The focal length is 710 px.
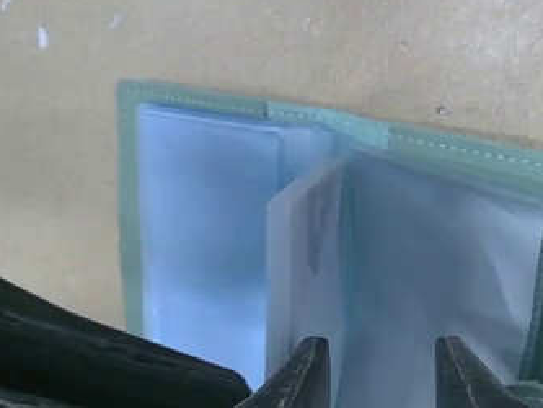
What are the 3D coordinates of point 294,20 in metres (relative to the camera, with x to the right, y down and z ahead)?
(0.007, -0.048, 0.194)

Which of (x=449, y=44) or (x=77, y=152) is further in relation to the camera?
(x=77, y=152)

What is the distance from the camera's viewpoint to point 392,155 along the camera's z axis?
17.4 cm

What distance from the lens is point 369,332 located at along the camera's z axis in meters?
0.180

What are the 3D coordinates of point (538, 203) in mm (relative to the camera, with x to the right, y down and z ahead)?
(57, 0, 147)

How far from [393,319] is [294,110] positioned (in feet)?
0.206

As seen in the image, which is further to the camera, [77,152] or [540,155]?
[77,152]

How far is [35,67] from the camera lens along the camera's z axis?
0.877 feet

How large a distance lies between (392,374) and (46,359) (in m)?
0.082

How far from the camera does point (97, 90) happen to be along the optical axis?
0.249 metres

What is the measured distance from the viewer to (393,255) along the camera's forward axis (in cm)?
17.2

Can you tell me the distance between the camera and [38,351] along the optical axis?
0.142 metres

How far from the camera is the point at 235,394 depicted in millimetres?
142

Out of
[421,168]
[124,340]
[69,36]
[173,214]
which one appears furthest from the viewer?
[69,36]

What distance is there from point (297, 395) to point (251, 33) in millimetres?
124

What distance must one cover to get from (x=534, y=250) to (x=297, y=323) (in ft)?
0.178

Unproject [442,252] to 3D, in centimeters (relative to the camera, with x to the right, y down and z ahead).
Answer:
(4.0, 1.1, 16.3)

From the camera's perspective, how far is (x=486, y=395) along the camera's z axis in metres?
0.100

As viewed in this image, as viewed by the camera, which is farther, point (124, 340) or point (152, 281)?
point (152, 281)

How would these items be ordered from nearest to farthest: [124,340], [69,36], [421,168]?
[124,340], [421,168], [69,36]

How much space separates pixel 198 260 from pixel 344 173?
0.200 feet

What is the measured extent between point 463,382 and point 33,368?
0.276 feet

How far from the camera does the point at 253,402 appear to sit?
0.105 meters
